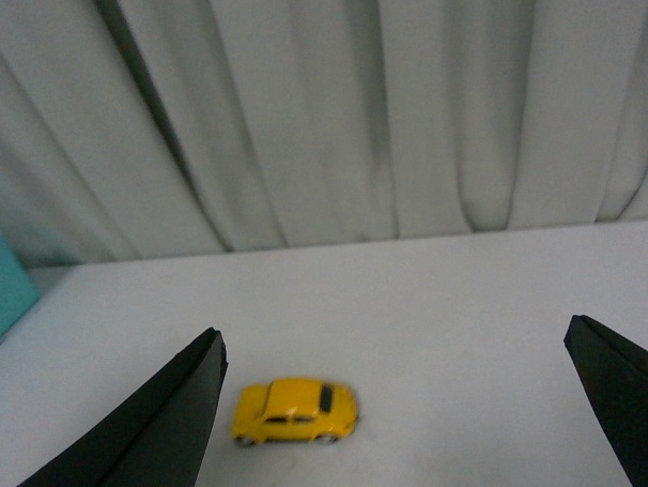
Q: Ignoring left-right and up-down, how far ahead of the fingers along the approach axis is the car in m?
A: 0.137m
Q: Looking at the image, is the car situated on the gripper's left or right?
A: left
Q: Determine, in the wrist camera frame, whether the TCP must shift up or down to point straight at the car.
A: down
